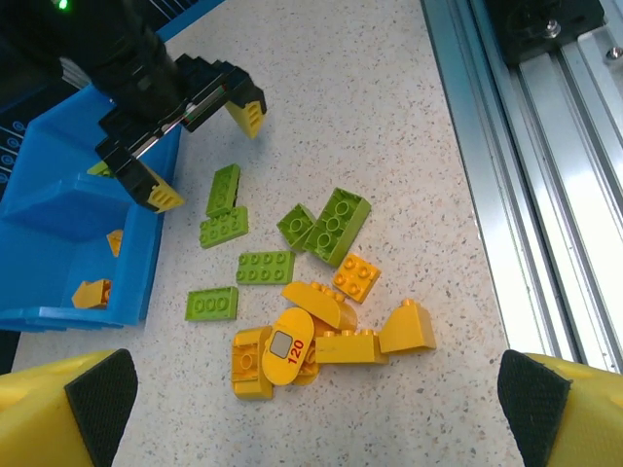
- the metal rail at pixel (545, 146) forward offset from the gripper tips along the tool axis: 0.22m
- wrist-cam end effector alignment to the metal rail at pixel (545, 146): Right 0.17m, up 0.00m
